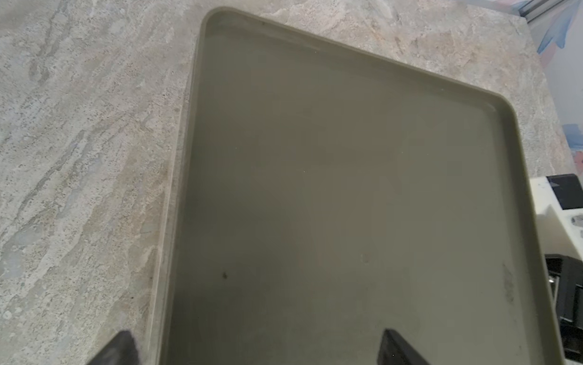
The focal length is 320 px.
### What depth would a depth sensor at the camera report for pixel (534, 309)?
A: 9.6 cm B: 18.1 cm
B

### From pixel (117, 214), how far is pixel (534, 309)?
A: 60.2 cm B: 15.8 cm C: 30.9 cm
C

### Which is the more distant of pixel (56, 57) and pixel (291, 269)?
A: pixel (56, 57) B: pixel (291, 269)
A

